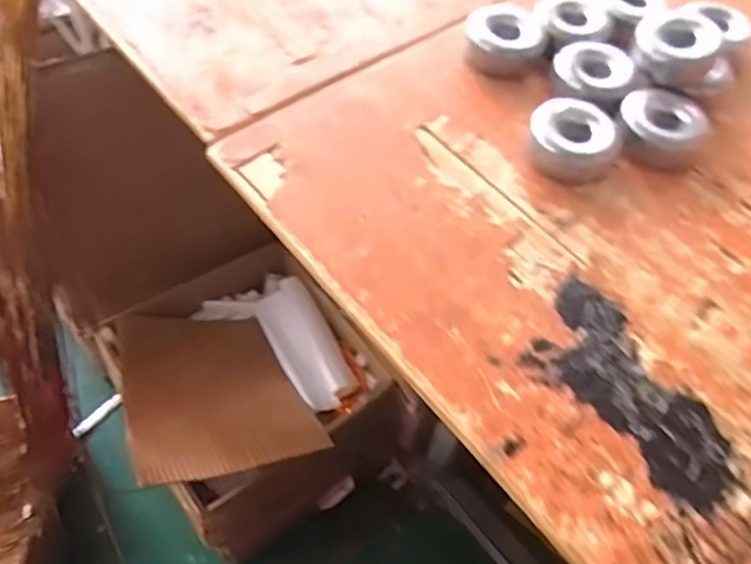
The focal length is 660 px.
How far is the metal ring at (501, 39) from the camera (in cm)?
62.6
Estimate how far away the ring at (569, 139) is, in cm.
56.5
